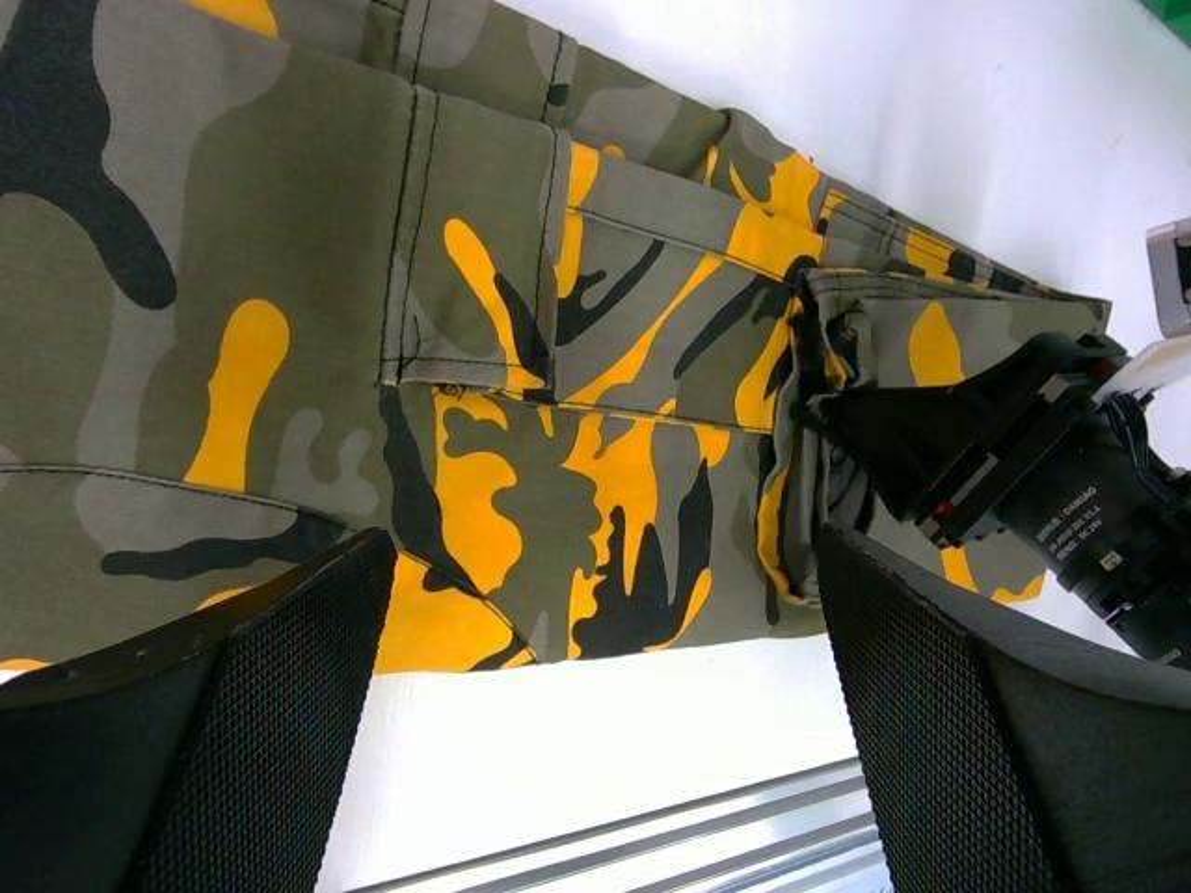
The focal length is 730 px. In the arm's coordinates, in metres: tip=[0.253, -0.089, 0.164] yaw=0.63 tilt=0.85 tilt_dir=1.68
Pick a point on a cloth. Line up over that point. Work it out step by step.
Cloth: at (354, 265)
Going straight down, the gripper lands at: (424, 451)
Offset right in the picture ≈ -0.022 m
Offset up in the picture ≈ 0.063 m
Picture right, in the arm's axes = (cos(yaw), sin(yaw)) = (cos(0.63), sin(0.63)) = (0.808, 0.589)
Picture up, in the arm's axes = (-sin(yaw), cos(yaw)) = (-0.589, 0.808)
Move = offset right × picture right + offset up × picture up = -0.022 × (0.808, 0.589) + 0.063 × (-0.589, 0.808) = (-0.055, 0.038) m
Target = tip + move = (0.253, -0.089) + (-0.055, 0.038) = (0.198, -0.051) m
Distance to move = √((-0.055)² + 0.038²) = 0.067 m
Lined up before the move (within 0.02 m)? 0.067 ≥ 0.02, so no
